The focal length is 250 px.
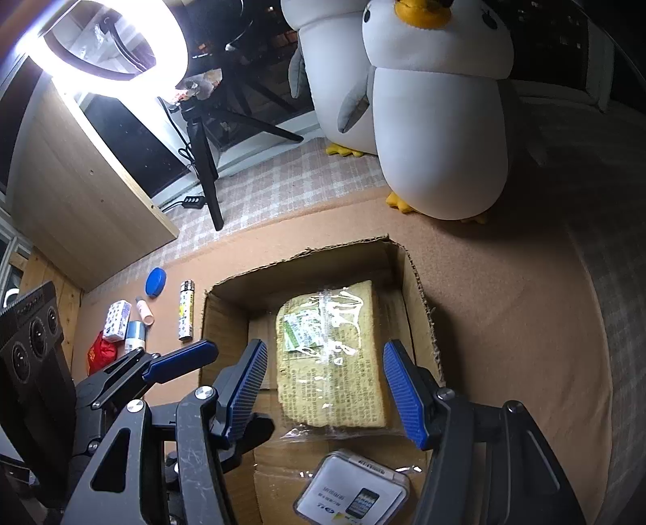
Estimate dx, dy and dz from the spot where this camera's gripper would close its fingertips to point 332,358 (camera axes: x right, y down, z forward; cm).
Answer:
(0.5, 1.8, 3.9)

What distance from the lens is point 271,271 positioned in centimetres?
19.3

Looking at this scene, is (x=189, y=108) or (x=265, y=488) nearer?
(x=265, y=488)

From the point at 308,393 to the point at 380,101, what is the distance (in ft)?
0.706

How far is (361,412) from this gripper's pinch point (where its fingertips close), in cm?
5.8

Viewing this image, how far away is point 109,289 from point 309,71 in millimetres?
636

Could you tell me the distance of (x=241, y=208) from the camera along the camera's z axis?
345 millimetres

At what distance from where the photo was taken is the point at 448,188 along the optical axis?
162 millimetres

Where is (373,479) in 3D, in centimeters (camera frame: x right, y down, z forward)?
(3.4, 13.6, 12.7)

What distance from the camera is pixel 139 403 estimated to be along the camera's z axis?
6.2cm

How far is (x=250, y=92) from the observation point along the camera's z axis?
0.313 metres

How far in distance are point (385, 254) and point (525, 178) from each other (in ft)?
0.696

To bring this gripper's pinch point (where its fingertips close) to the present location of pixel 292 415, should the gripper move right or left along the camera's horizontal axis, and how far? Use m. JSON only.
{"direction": "left", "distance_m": 0.024}

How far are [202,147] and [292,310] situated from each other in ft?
0.824

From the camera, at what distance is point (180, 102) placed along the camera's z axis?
213 millimetres

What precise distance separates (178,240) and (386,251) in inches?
14.66

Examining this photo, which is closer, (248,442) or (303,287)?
(248,442)

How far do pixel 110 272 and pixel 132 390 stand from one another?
548 millimetres

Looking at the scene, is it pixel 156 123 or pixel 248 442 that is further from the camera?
pixel 156 123

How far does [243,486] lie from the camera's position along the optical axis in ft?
0.527

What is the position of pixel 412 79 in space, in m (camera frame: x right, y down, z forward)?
(0.054, -0.123, 0.109)

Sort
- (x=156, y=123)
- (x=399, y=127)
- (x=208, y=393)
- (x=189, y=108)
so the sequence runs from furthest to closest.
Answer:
(x=156, y=123)
(x=189, y=108)
(x=399, y=127)
(x=208, y=393)

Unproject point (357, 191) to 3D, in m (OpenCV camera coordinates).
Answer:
(0.039, -0.103, 0.274)

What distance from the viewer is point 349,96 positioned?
17.5 centimetres

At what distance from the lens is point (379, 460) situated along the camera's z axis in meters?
0.156

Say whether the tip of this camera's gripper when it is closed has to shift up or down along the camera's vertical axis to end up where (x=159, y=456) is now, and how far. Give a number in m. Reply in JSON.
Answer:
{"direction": "down", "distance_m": 0.023}

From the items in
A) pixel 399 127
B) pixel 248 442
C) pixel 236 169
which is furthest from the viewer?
pixel 236 169
